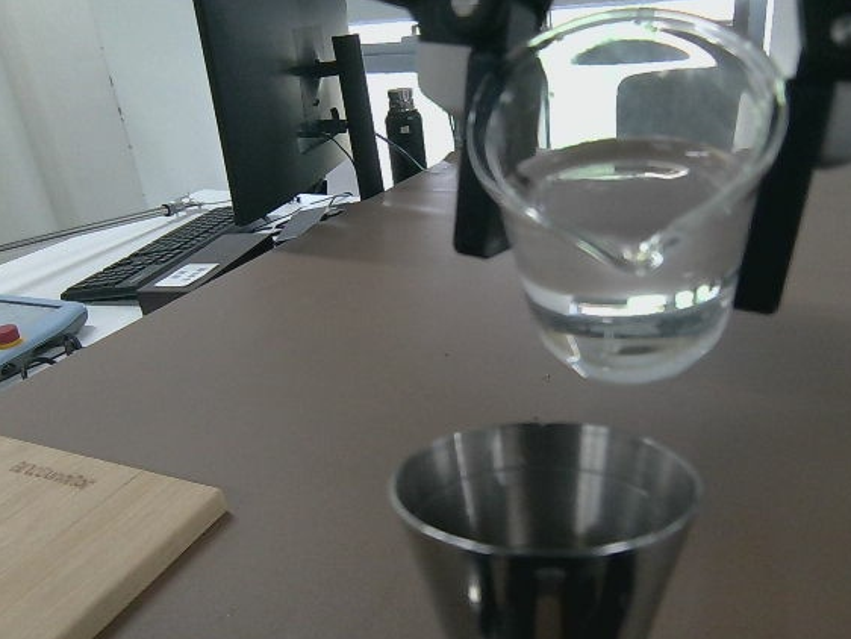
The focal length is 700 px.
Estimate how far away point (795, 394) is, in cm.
50.6
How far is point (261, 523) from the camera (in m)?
0.422
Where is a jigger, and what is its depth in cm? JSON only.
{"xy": [547, 527], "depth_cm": 21.5}
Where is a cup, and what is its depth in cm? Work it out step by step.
Location: (627, 132)
Edges: (557, 357), (659, 11)
Size in pixels = √((659 - 557)² + (357 - 11)²) = 361 px
Actual size ≈ 6.2 cm
Distance from the camera = focal length × actual size / size in pixels = 700 × 6.2 / 361 = 12.0 cm
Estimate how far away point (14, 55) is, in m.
2.109
